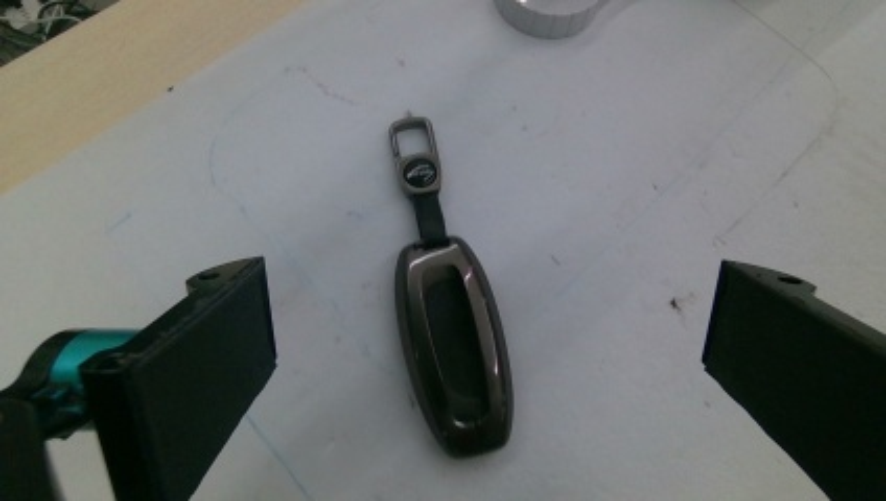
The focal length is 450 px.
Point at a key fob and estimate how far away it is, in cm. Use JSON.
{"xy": [448, 312], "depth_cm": 18.4}
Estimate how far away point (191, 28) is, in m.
0.249
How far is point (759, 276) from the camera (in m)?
0.083
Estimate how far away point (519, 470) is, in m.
0.180
